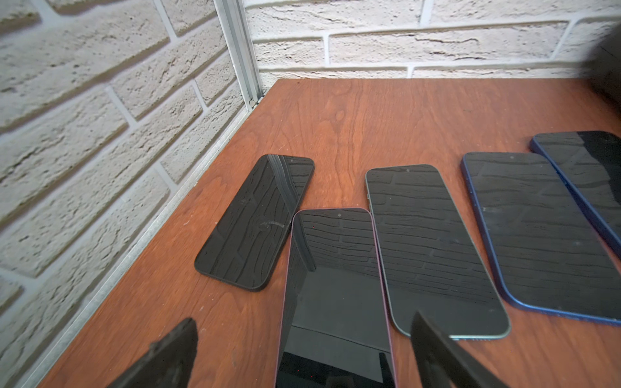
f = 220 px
Could you tell me how far apart the pink-edged phone near x=336, y=286 and the black phone near x=256, y=221 really are, in centimeters?
approximately 10 centimeters
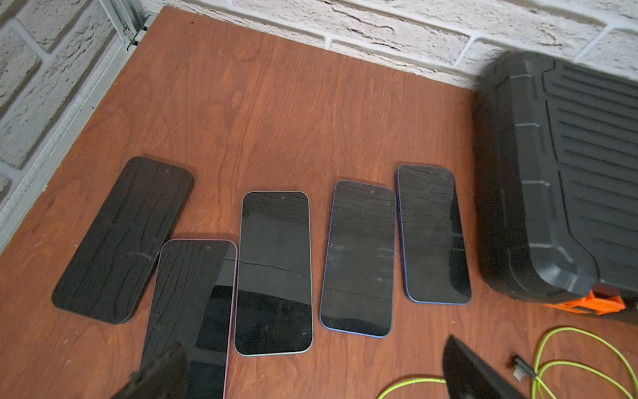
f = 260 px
Could you tell me how far apart the point at x=368, y=122 and the black case near x=579, y=186 really are, in centimeters?
approximately 23 centimeters
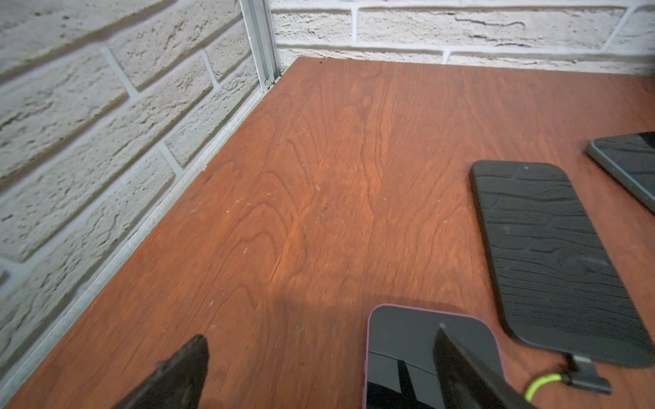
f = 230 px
Could you tell me how far apart the pink-edged phone near x=399, y=340 and the point at x=111, y=242 really are, in centimeters?
approximately 28 centimeters
